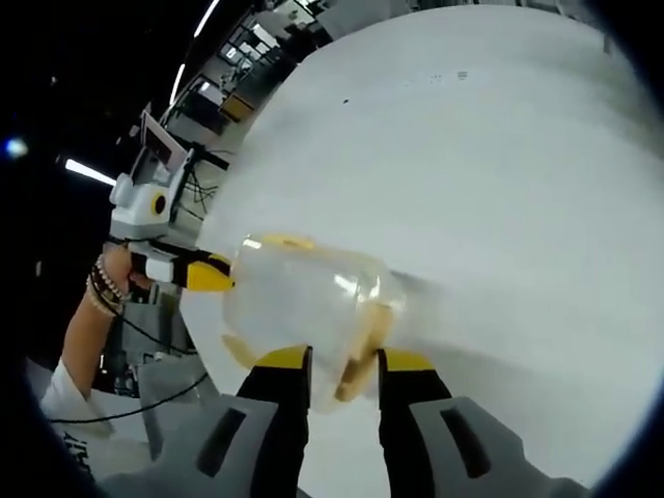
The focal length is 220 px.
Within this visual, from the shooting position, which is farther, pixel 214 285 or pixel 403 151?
pixel 403 151

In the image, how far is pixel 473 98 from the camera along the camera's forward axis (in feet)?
0.608

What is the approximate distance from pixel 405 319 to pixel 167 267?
233 millimetres

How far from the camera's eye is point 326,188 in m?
0.286

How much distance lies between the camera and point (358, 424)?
15.9 cm

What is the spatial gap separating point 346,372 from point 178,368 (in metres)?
2.078

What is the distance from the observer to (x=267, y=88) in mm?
3857

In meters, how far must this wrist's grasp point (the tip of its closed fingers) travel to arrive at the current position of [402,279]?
0.079

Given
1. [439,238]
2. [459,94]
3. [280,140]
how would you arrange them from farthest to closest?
[280,140] → [459,94] → [439,238]

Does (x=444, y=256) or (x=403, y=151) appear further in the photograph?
(x=403, y=151)

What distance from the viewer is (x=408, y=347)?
16.3cm

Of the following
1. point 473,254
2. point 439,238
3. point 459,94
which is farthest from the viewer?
point 459,94

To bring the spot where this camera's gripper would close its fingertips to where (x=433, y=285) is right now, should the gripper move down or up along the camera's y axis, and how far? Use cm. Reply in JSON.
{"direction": "up", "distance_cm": 2.8}

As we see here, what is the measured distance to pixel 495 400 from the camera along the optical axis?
0.342 feet

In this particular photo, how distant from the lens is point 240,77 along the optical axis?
3.641 meters

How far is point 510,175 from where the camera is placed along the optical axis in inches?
5.75

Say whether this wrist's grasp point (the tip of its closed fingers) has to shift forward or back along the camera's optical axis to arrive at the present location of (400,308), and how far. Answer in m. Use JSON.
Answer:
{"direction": "forward", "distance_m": 0.051}

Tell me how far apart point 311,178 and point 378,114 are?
140mm

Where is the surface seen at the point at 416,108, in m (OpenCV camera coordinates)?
(0.101, -0.191, 0.235)

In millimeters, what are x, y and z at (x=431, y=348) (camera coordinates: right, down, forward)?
(71, 76, 152)

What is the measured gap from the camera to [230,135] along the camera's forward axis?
14.065ft

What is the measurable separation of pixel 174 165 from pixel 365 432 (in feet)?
3.092

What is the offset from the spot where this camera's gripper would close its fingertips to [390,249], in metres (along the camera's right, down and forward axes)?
(0.035, -0.058, 0.074)

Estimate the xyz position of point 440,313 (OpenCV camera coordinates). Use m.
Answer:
(0.079, 0.049, 0.157)

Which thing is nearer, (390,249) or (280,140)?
(390,249)

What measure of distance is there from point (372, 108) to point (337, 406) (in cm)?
39.5

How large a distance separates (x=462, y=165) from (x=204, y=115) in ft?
20.565
